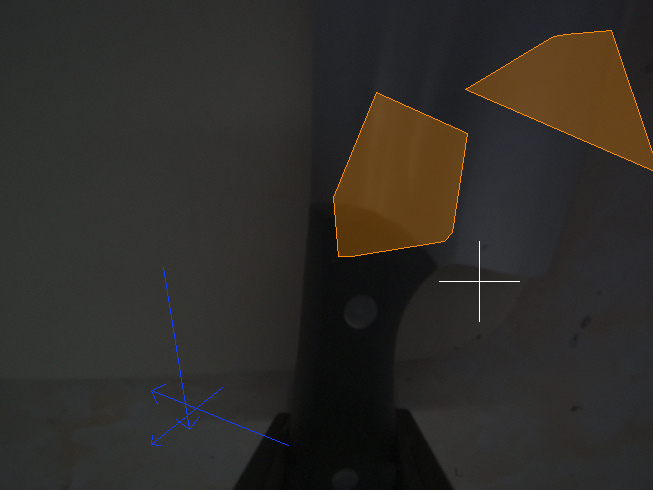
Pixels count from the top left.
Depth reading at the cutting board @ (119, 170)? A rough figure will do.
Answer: Its depth is about 66mm.
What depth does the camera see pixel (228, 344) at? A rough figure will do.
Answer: Depth: 83mm.
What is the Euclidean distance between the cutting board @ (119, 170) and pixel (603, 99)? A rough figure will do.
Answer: It comes to 119mm.
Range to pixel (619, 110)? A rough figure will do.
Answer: Estimated at 68mm.
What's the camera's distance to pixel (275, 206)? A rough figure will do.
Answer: Roughly 71mm from the viewpoint.
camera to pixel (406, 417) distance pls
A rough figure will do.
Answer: That's 79mm.
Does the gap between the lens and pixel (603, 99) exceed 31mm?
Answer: Yep
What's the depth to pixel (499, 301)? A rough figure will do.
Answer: Close to 82mm.
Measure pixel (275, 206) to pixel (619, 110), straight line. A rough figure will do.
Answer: Around 91mm, point to point.
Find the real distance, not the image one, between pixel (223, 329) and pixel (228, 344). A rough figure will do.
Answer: I'd say 5mm.
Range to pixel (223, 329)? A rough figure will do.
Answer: Maybe 81mm.
